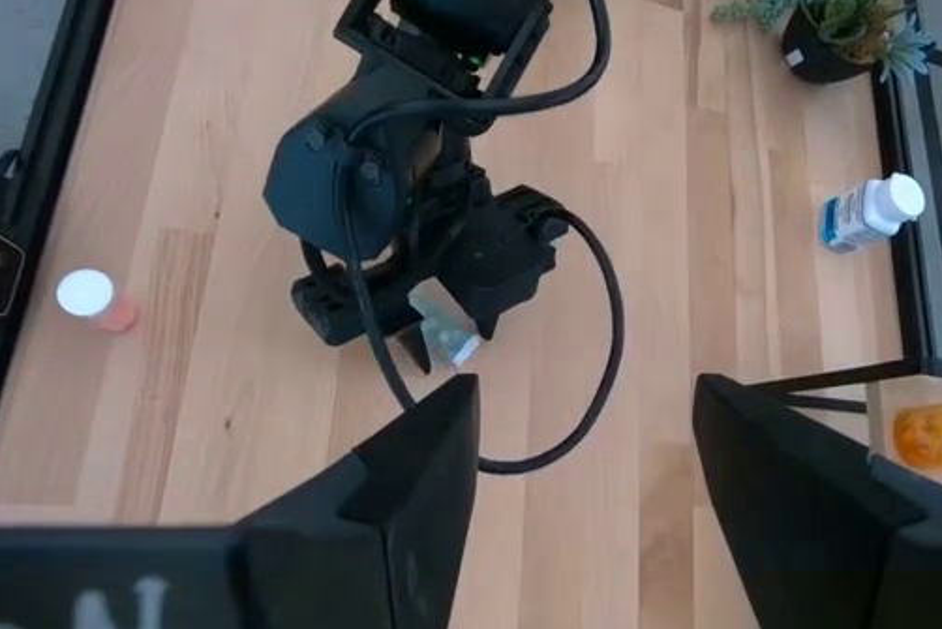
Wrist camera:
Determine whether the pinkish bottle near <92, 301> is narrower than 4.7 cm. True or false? True.
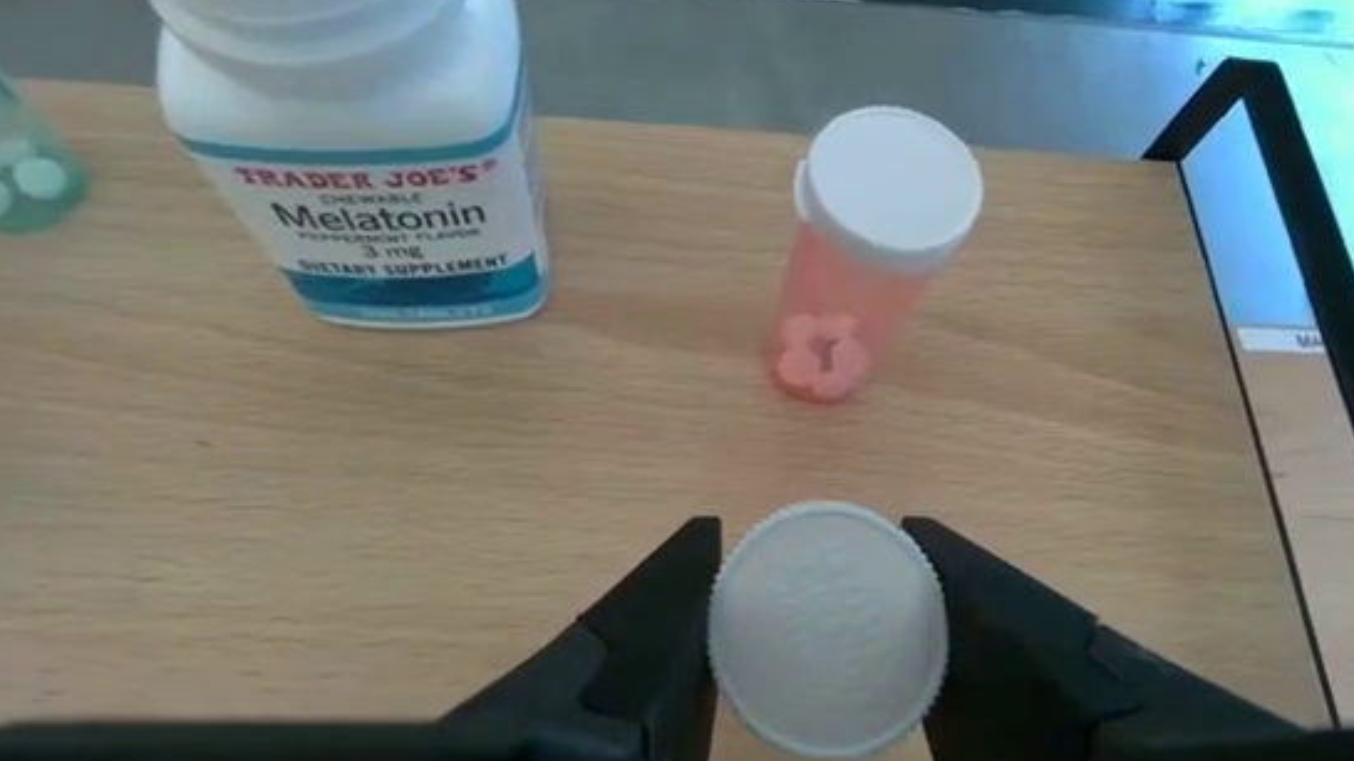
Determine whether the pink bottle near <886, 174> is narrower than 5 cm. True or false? True.
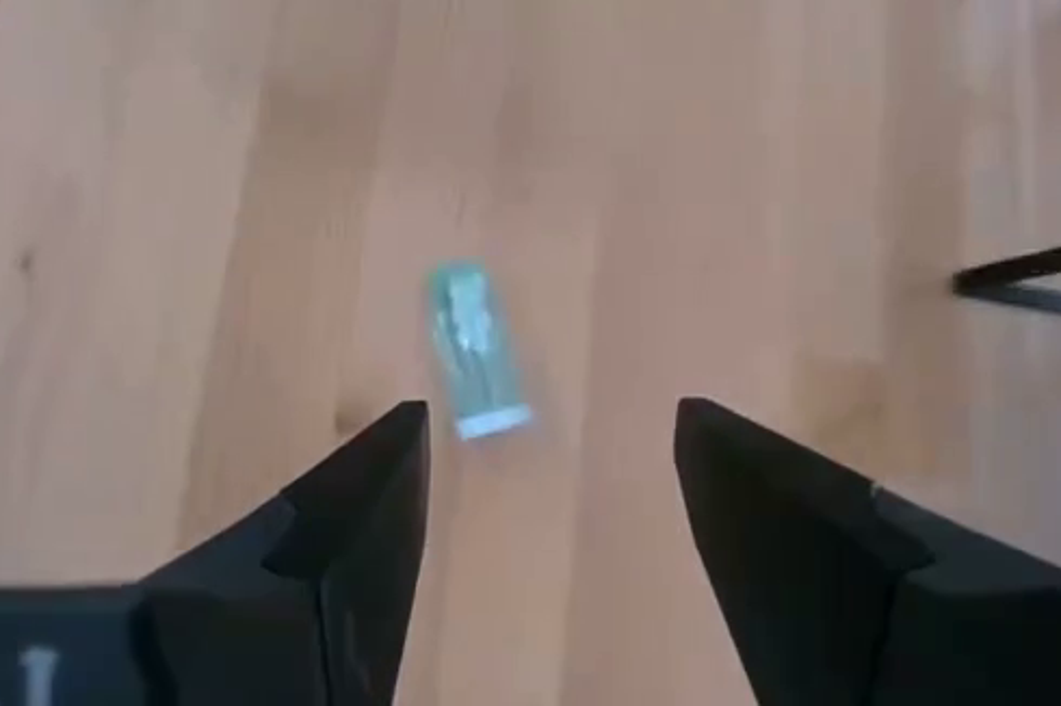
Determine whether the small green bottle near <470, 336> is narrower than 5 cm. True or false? True.
